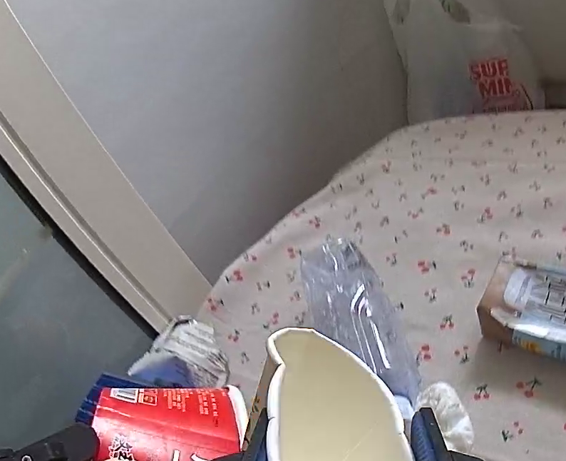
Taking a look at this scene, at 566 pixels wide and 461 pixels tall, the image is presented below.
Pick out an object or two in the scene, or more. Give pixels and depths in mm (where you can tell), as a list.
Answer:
- white plastic bag (464, 56): 764 mm
- squashed floral paper cup (343, 455)
- clear plastic bottle (357, 312)
- crumpled tissue (446, 412)

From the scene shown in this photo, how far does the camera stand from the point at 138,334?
17.31 inches

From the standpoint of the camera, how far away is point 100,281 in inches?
16.20

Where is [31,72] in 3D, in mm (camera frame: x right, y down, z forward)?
(-223, -148, 325)

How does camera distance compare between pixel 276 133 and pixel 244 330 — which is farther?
pixel 276 133

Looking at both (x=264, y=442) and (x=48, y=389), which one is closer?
(x=264, y=442)

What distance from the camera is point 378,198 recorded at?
474 millimetres

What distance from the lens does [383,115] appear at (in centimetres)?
88.2

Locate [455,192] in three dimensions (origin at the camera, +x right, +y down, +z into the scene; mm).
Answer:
(172, -43, 423)

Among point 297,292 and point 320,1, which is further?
point 320,1

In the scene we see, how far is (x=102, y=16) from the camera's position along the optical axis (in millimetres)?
475

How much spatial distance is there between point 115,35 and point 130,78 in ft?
0.205

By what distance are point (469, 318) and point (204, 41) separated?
51.0 centimetres

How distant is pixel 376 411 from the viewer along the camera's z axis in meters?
0.115

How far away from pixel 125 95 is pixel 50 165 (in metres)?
0.199

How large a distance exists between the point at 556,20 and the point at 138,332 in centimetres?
97.2

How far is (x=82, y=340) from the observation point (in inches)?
15.70

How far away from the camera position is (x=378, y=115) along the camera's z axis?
0.875m
